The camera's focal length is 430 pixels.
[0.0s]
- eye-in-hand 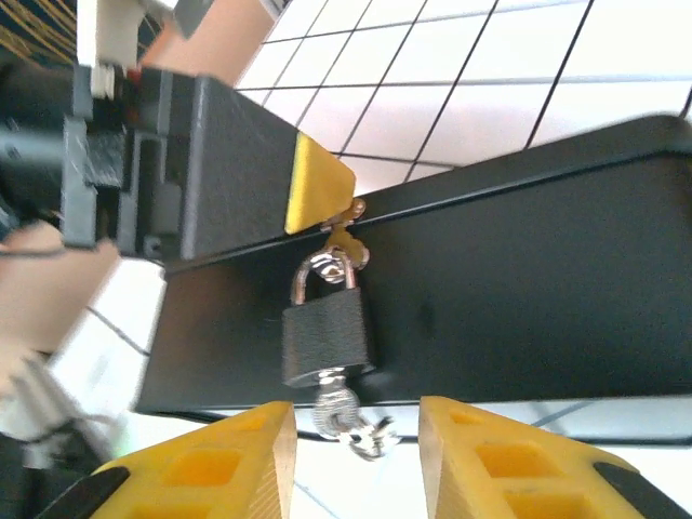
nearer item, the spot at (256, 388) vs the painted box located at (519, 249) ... painted box located at (519, 249)
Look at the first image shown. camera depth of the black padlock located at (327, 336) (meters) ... 0.147
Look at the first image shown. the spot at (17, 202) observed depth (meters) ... 0.157
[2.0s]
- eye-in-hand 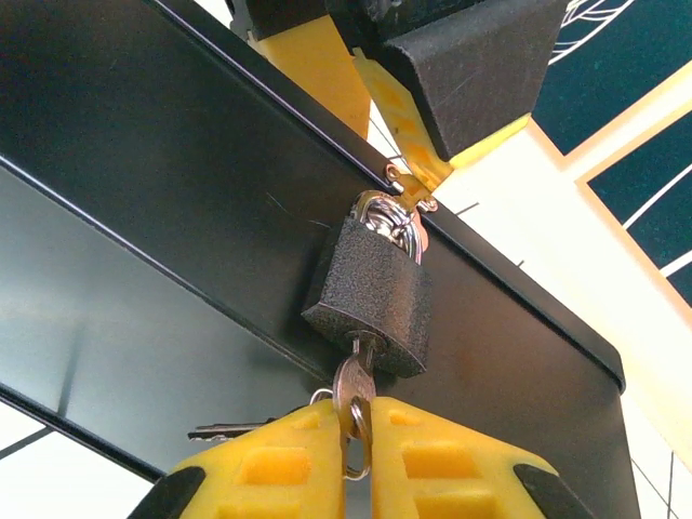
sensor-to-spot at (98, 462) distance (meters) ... 0.205
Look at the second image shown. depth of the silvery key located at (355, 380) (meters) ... 0.091
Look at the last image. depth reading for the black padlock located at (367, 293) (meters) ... 0.099
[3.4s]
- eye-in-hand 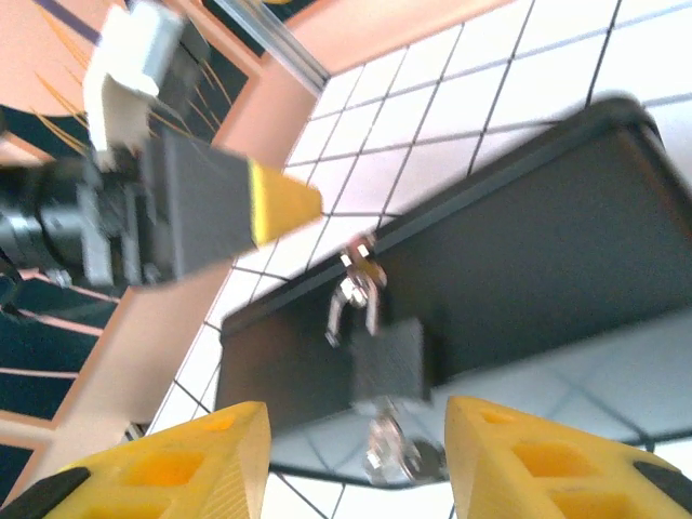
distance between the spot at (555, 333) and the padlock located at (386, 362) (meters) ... 0.056
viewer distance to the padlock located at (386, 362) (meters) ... 0.153
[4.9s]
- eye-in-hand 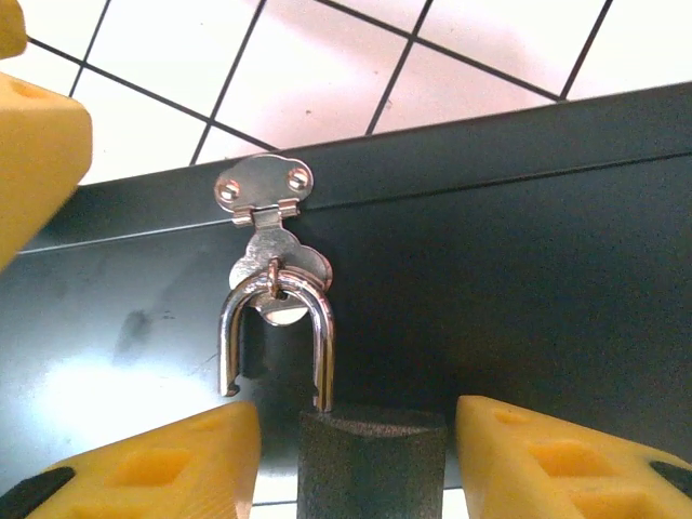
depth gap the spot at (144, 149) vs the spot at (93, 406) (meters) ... 0.177
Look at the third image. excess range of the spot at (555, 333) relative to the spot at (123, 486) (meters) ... 0.067
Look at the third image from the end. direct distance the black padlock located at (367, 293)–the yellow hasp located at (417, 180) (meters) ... 0.061
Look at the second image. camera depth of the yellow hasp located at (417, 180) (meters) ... 0.145
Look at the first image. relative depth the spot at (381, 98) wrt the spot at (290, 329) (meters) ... 0.334
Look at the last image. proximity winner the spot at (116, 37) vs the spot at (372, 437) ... spot at (372, 437)
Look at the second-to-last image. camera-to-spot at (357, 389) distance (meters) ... 0.154
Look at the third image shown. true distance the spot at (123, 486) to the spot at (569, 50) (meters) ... 0.502
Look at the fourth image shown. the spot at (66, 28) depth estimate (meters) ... 0.290
